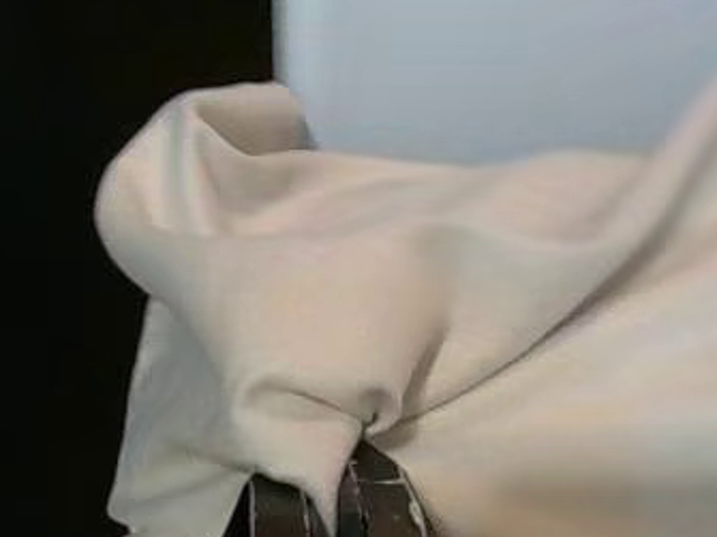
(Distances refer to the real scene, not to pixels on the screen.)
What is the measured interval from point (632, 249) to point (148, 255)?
6.5 cm

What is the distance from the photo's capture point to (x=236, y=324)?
10.3 centimetres

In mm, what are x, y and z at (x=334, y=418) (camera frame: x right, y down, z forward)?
(-3, 17, 96)

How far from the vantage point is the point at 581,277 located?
116 mm

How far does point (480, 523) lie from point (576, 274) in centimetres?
3.5

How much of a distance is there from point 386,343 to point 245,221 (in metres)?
0.041

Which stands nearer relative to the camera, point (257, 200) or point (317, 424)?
point (317, 424)

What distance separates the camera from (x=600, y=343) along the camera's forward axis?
11.5 cm

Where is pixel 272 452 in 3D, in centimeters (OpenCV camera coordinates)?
(-0.9, 1.9, 9.0)

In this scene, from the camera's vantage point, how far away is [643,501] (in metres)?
0.102

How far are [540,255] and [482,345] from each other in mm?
14

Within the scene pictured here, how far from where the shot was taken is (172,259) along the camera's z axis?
11.7cm

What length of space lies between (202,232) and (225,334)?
2.9 cm

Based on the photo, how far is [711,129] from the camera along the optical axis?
12.7 cm

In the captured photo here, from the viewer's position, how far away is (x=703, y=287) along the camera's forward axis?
117 mm

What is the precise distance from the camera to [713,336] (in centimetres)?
11.3

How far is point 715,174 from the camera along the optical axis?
0.415ft

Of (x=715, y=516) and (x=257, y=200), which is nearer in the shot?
(x=715, y=516)

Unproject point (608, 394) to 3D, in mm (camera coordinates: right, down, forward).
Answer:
(31, 16, 111)
